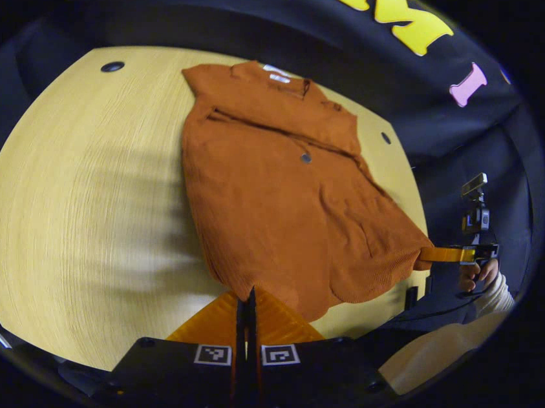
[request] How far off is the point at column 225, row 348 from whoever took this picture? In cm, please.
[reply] 6 centimetres.
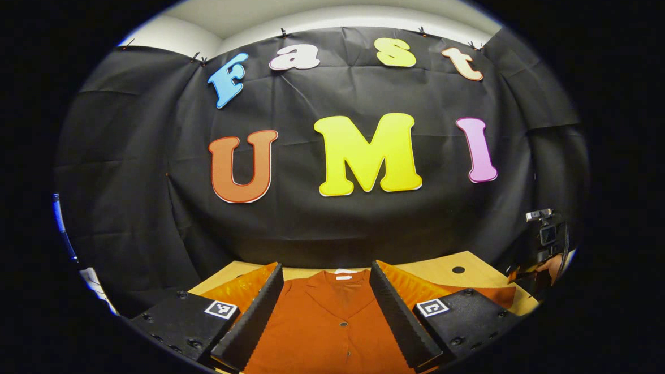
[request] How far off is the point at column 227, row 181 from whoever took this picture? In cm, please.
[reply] 60 centimetres.
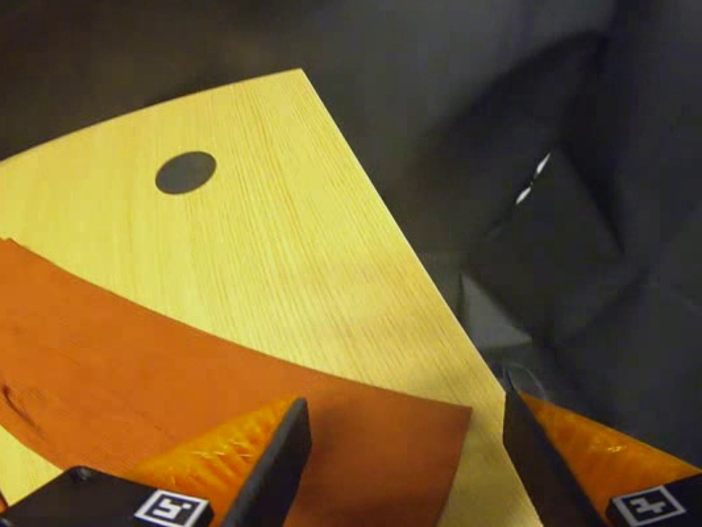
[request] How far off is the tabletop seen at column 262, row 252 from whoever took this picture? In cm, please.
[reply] 26 centimetres.
